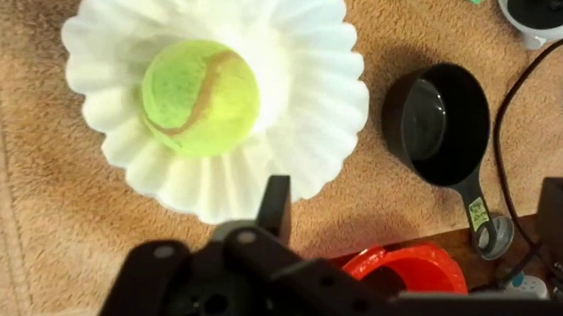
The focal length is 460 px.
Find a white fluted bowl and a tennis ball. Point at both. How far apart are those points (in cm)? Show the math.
White fluted bowl: pixel (322, 122), depth ≈ 29.4 cm
Tennis ball: pixel (200, 98), depth ≈ 23.5 cm
Difference in the image plane ≈ 6.2 cm
Depth difference = 29.4 - 23.5 = 5.9 cm
Total distance = sqrt(difference in the image plane^2 + depth difference^2) = sqrt(6.2^2 + 5.9^2) = 8.6 cm
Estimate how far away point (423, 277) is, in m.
0.37
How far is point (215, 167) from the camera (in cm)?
28.2
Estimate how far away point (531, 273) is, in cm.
47.0
